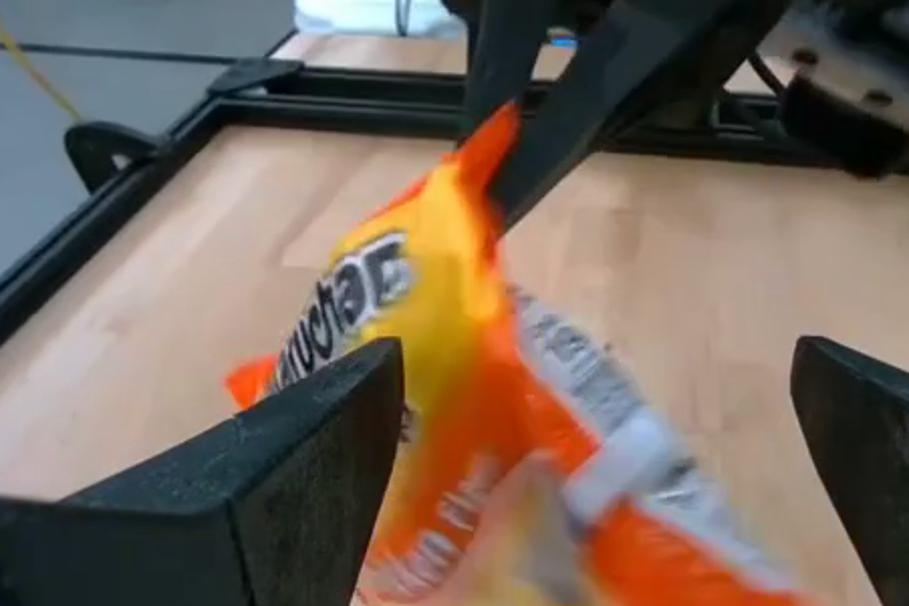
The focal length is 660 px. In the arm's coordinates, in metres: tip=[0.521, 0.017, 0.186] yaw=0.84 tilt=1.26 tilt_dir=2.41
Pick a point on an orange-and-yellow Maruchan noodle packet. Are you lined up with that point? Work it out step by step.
Orange-and-yellow Maruchan noodle packet: pixel (559, 518)
Spot straight below the gripper: (602, 403)
Offset right in the image ≈ -0.008 m
Offset up in the image ≈ -0.017 m
Image right, in the arm's axes = (cos(yaw), sin(yaw)) = (cos(0.84), sin(0.84)) = (0.667, 0.745)
Image up, in the arm's axes = (-sin(yaw), cos(yaw)) = (-0.745, 0.667)
Move = offset right × image right + offset up × image up = -0.008 × (0.667, 0.745) + (-0.017) × (-0.745, 0.667) = (0.007, -0.017) m
Target = tip + move = (0.521, 0.017) + (0.007, -0.017) = (0.528, 0.000) m
Distance to move = √(0.007² + (-0.017)²) = 0.018 m
Lined up (within 0.02 m)? 0.018 < 0.02, so yes
